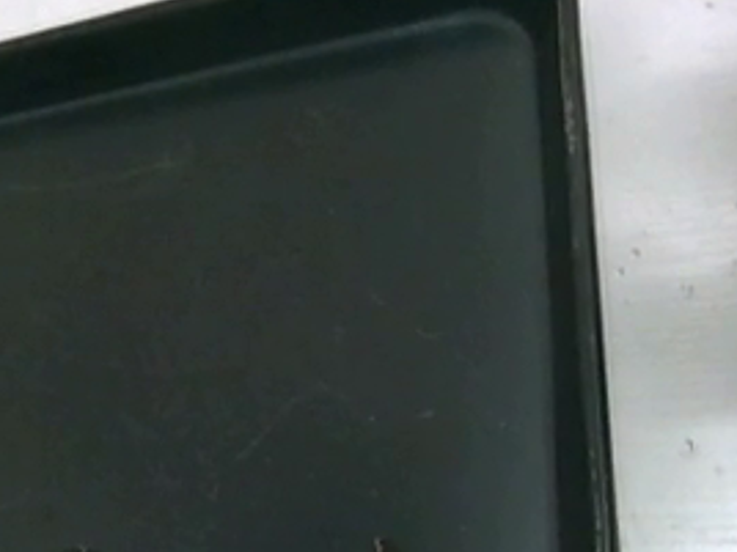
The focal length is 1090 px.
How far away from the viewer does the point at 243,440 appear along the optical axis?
0.31 meters

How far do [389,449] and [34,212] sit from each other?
16.9 cm

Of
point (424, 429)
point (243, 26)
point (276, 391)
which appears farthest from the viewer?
point (243, 26)

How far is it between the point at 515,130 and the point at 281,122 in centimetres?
8.0

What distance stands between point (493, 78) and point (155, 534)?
0.18 m

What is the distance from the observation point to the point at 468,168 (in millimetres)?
341

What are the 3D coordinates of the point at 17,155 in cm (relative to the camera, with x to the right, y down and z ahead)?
(-13.2, -4.5, 40.5)

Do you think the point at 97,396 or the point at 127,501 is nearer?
the point at 127,501

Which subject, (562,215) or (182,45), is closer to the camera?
(562,215)

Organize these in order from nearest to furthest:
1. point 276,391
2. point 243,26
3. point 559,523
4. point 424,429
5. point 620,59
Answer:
point 559,523 → point 424,429 → point 276,391 → point 620,59 → point 243,26

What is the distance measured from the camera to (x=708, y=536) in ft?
0.87

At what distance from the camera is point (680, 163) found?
321 mm

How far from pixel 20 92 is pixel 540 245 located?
0.684ft

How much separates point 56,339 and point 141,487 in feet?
0.22

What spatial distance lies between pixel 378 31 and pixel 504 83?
51mm

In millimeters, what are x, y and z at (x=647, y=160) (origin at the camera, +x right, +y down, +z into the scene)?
(79, -32, 325)

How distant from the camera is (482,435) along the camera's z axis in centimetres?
29.4

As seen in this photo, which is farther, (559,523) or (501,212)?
(501,212)

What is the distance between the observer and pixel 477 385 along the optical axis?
0.30 metres

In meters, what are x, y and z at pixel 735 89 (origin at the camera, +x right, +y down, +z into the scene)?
(0.104, -0.052, 0.329)

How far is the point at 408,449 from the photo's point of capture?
298mm

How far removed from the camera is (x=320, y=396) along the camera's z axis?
31.5 centimetres

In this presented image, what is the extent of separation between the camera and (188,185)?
1.220 ft
